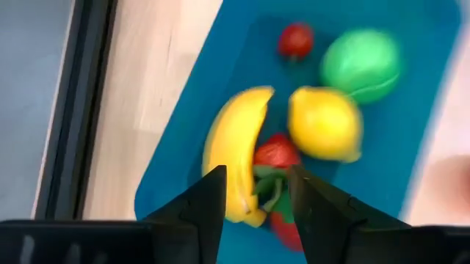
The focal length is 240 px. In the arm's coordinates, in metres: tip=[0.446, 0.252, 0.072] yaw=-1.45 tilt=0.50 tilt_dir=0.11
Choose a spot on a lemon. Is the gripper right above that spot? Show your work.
Lemon: at (325, 117)
Spot straight below the gripper: (253, 174)
Offset right in the picture ≈ 0.043 m
Offset up in the picture ≈ 0.033 m
Picture right, in the arm's axes = (cos(yaw), sin(yaw)) = (cos(-1.45), sin(-1.45)) = (0.121, -0.993)
Picture up, in the arm's axes = (-sin(yaw), cos(yaw)) = (0.993, 0.121)
Move = offset right × picture right + offset up × picture up = 0.043 × (0.121, -0.993) + 0.033 × (0.993, 0.121) = (0.038, -0.039) m
Target = tip + move = (0.446, 0.252) + (0.038, -0.039) = (0.484, 0.213) m
Length of the move = √(0.038² + (-0.039)²) = 0.054 m
Lined up (within 0.02 m)? 0.054 ≥ 0.02, so no
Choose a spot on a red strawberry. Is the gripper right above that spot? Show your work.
Red strawberry: at (276, 154)
Spot straight below the gripper: (253, 174)
Offset right in the picture ≈ 0.015 m
Offset up in the picture ≈ 0.012 m
Picture right, in the arm's axes = (cos(yaw), sin(yaw)) = (cos(-1.45), sin(-1.45)) = (0.121, -0.993)
Picture up, in the arm's axes = (-sin(yaw), cos(yaw)) = (0.993, 0.121)
Move = offset right × picture right + offset up × picture up = 0.015 × (0.121, -0.993) + 0.012 × (0.993, 0.121) = (0.014, -0.013) m
Target = tip + move = (0.446, 0.252) + (0.014, -0.013) = (0.460, 0.239) m
Length of the move = √(0.014² + (-0.013)²) = 0.019 m
Lined up (within 0.02 m)? 0.019 < 0.02, so yes
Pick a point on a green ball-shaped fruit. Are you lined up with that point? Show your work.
Green ball-shaped fruit: at (361, 65)
Spot straight below the gripper: (253, 174)
Offset right in the picture ≈ 0.066 m
Offset up in the picture ≈ 0.065 m
Picture right, in the arm's axes = (cos(yaw), sin(yaw)) = (cos(-1.45), sin(-1.45)) = (0.121, -0.993)
Picture up, in the arm's axes = (-sin(yaw), cos(yaw)) = (0.993, 0.121)
Move = offset right × picture right + offset up × picture up = 0.066 × (0.121, -0.993) + 0.065 × (0.993, 0.121) = (0.073, -0.058) m
Target = tip + move = (0.446, 0.252) + (0.073, -0.058) = (0.519, 0.194) m
Length of the move = √(0.073² + (-0.058)²) = 0.093 m
Lined up (within 0.02 m)? 0.093 ≥ 0.02, so no
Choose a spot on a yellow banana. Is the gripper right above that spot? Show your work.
Yellow banana: at (230, 140)
Spot straight below the gripper: (253, 174)
Offset right in the picture ≈ -0.014 m
Offset up in the picture ≈ 0.021 m
Picture right, in the arm's axes = (cos(yaw), sin(yaw)) = (cos(-1.45), sin(-1.45)) = (0.121, -0.993)
Picture up, in the arm's axes = (-sin(yaw), cos(yaw)) = (0.993, 0.121)
Move = offset right × picture right + offset up × picture up = -0.014 × (0.121, -0.993) + 0.021 × (0.993, 0.121) = (0.019, 0.016) m
Target = tip + move = (0.446, 0.252) + (0.019, 0.016) = (0.465, 0.268) m
Length of the move = √(0.019² + 0.016²) = 0.025 m
Lined up (within 0.02 m)? 0.025 ≥ 0.02, so no
